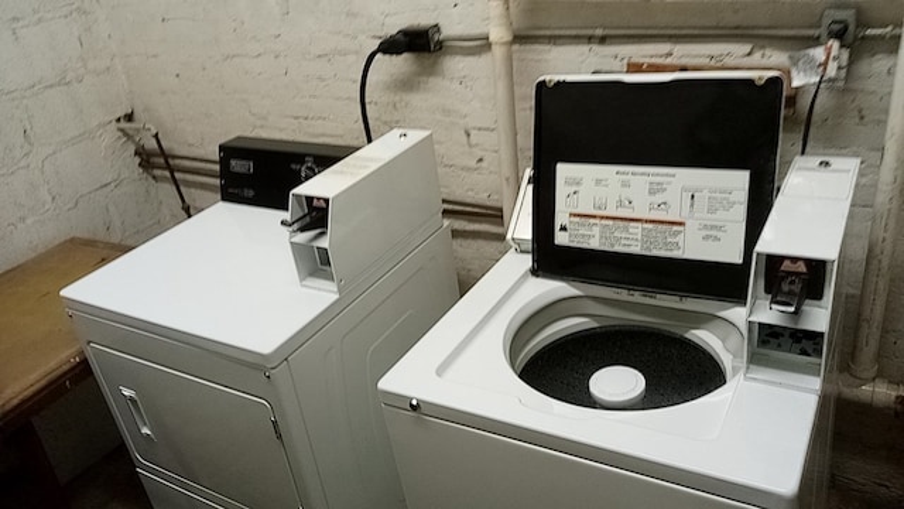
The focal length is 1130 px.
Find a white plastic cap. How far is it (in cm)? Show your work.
Position in the image: (617, 386)
Edges: (591, 389), (646, 385)
Size in pixels = √((646 - 591)² + (389 - 385)²) = 55 px
Physical size ≈ 10.6 cm
Distance from the camera = focal length · physical size / size in pixels = 1130 · 10.6 / 55 = 217.8 cm
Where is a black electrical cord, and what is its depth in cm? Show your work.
Position in the image: (387, 50)
Edges: (365, 137), (397, 31)
Size in pixels = √((397 - 365)² + (137 - 31)²) = 111 px
Physical size ≈ 26.6 cm
Distance from the camera = focal length · physical size / size in pixels = 1130 · 26.6 / 111 = 270.8 cm
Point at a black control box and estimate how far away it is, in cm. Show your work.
Position in the image: (271, 168)
Edges: (221, 178), (358, 147)
Size in pixels = √((358 - 221)² + (178 - 147)²) = 140 px
Physical size ≈ 35.5 cm
Distance from the camera = focal length · physical size / size in pixels = 1130 · 35.5 / 140 = 286.5 cm
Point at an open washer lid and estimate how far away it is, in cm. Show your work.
Position in the image: (656, 178)
Edges: (534, 207), (777, 150)
Size in pixels = √((777 - 534)² + (207 - 150)²) = 250 px
Physical size ≈ 50.2 cm
Distance from the camera = focal length · physical size / size in pixels = 1130 · 50.2 / 250 = 226.9 cm
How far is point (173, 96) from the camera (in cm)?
330.5
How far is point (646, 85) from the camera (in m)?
2.260
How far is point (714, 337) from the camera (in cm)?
229.4
